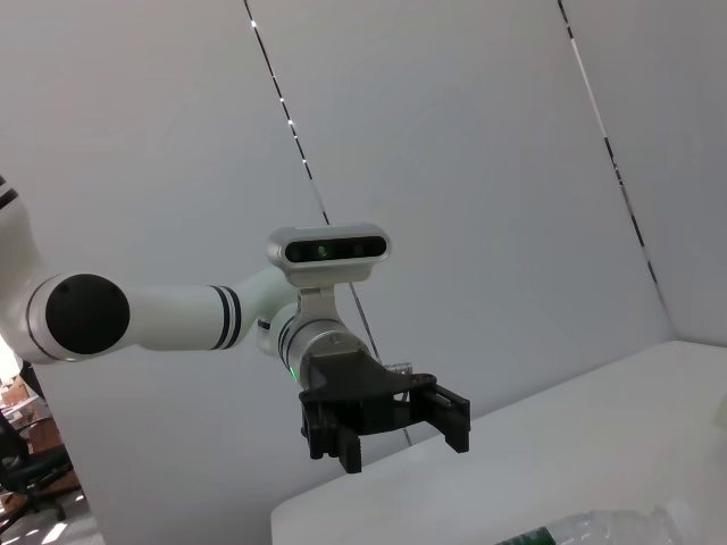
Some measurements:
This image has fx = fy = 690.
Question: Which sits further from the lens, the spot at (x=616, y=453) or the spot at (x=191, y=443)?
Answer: The spot at (x=191, y=443)

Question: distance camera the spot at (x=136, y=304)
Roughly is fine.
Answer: 52 cm

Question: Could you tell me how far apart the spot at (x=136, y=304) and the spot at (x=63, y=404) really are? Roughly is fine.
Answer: 43 cm

